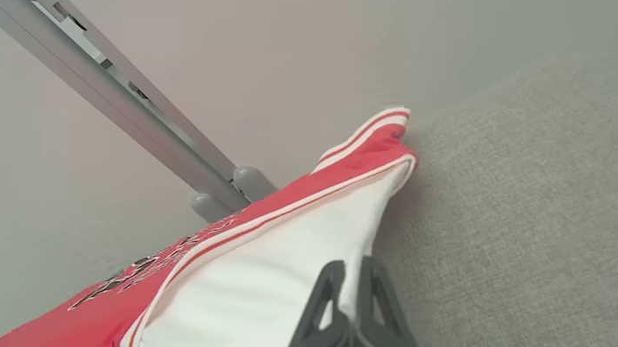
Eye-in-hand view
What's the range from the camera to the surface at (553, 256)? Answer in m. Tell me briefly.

From where the picture was taken, the surface at (553, 256) is about 0.173 m away.

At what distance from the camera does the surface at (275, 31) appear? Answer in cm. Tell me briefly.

From where the picture was taken, the surface at (275, 31) is about 47.1 cm away.

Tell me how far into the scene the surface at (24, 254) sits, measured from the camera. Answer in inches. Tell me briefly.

From where the picture was taken, the surface at (24, 254) is about 27.6 in away.

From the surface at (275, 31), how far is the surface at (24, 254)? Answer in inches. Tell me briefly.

The real-world distance between the surface at (275, 31) and the surface at (24, 254) is approximately 21.4 in.

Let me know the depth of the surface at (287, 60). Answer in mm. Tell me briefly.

In camera coordinates, the surface at (287, 60) has a depth of 494 mm.

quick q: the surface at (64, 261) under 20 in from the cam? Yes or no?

No

